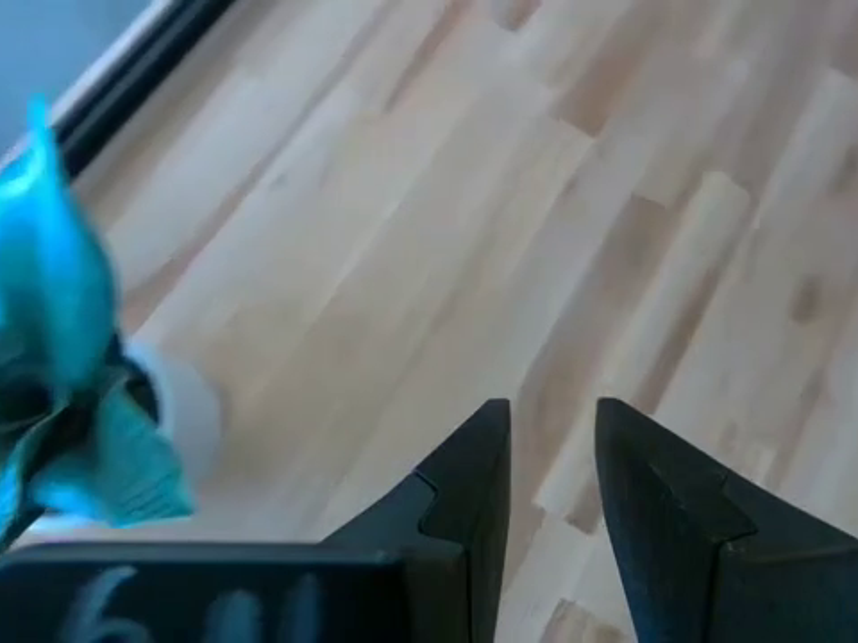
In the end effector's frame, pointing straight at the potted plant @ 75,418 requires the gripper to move down.
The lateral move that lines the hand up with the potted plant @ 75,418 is 0.17 m to the left.
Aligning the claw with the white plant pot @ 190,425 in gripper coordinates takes 0.18 m to the left and 0.10 m down.
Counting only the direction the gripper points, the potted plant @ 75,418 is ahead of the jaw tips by 0.09 m.
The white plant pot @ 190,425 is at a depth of 0.31 m.
